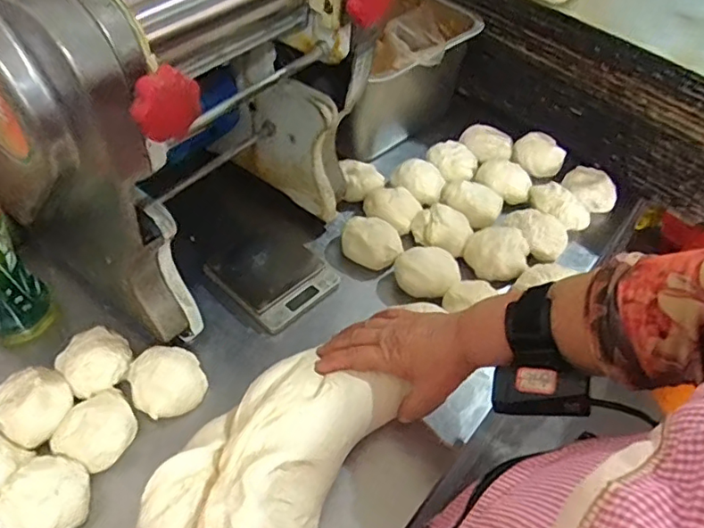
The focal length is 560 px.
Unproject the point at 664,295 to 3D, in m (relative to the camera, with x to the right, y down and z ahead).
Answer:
(0.204, 0.021, 0.366)

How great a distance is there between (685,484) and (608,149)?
65.2cm

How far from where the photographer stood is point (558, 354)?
42.7 centimetres

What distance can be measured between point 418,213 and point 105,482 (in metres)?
0.441

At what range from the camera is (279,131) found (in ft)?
2.093

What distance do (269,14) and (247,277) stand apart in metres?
0.275

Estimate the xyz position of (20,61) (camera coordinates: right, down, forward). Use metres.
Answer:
(-0.202, -0.123, 0.342)

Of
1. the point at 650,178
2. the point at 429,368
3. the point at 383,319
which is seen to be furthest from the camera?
the point at 650,178

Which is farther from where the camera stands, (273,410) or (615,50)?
(615,50)

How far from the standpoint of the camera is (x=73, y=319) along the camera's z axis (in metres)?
0.621

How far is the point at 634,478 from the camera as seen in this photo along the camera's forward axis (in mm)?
235

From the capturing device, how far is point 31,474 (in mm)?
451

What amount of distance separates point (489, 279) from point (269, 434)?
336mm

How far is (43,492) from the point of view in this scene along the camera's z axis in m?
0.450

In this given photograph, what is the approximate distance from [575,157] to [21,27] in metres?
0.715

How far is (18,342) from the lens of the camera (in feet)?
1.930

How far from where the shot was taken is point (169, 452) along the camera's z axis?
528mm

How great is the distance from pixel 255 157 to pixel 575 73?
0.449 meters

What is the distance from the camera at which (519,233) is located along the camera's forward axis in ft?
2.221

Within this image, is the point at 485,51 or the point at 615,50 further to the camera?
the point at 485,51

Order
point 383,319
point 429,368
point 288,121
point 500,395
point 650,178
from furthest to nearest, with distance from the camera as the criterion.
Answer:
point 650,178
point 288,121
point 383,319
point 429,368
point 500,395

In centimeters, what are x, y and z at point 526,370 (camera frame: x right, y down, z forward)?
(13.3, 8.1, 42.7)

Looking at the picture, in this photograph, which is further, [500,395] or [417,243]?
[417,243]
